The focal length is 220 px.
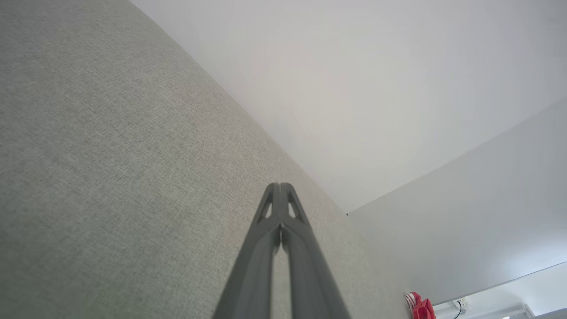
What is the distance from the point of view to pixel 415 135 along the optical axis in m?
0.623

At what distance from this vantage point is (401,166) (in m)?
0.683

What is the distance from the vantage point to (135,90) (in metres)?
0.234

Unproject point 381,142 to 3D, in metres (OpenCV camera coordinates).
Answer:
(0.292, -0.031, 0.652)

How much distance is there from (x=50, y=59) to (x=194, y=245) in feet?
0.682

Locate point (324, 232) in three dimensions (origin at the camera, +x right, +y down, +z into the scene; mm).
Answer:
(66, 128, 352)

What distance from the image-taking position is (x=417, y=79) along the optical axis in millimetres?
546

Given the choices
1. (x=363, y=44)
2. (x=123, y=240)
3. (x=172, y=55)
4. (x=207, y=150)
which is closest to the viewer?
(x=123, y=240)

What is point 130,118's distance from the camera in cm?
20.8

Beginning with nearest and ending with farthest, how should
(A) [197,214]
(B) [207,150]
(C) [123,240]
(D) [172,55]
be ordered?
(C) [123,240] → (A) [197,214] → (B) [207,150] → (D) [172,55]

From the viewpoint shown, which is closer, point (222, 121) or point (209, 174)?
point (209, 174)

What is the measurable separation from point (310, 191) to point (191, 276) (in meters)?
0.279

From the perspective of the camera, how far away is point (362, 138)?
0.655 meters

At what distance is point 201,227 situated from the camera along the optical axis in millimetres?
196

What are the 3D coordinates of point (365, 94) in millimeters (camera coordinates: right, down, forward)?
(219, -158, 587)

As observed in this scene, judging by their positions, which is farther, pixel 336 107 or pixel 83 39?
pixel 336 107

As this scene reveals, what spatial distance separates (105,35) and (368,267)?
1.781 feet

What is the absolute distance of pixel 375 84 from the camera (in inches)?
22.45

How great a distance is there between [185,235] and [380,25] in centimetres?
56.7

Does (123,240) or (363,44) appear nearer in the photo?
(123,240)

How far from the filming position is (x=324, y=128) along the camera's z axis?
2.151ft

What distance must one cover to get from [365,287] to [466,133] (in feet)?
1.747

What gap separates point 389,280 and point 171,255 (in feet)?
1.541
